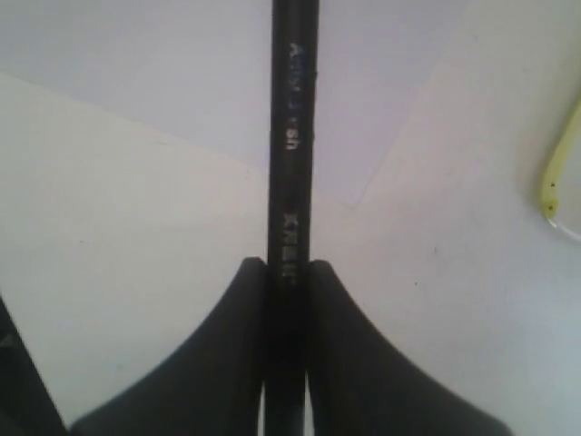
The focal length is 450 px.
Operator: What's the camera depth reading for the brush @ (292, 136)? Answer in a sentence.
Robot: I'd say 103 mm.
Operator: Relative to the camera, is the point at (380, 409) farther off than the point at (261, 173)?
Robot: no
Operator: I'd like the distance from the camera to the point at (413, 392). Answer in a sentence.
Robot: The point at (413, 392) sits about 68 mm away.
Operator: Which is the closer of the two, the point at (139, 343) or the point at (113, 173)? Answer in a sentence.
Robot: The closer one is the point at (113, 173).
Operator: Let me know the depth of the point at (495, 272). Answer in a sentence.
Robot: It's 222 mm away.
Operator: Can you measure the point at (495, 272) to the brush @ (292, 136)? Tell me briefly.
Robot: About 163 mm apart.
Operator: Quick check: how far is the point at (139, 343) from the point at (111, 89)? Tell me briefly.
Robot: 129 mm
Operator: Please compute the straight-line distance between the point at (380, 409) and the point at (261, 173). Tell me briefly.
Robot: Roughly 145 mm in a straight line.
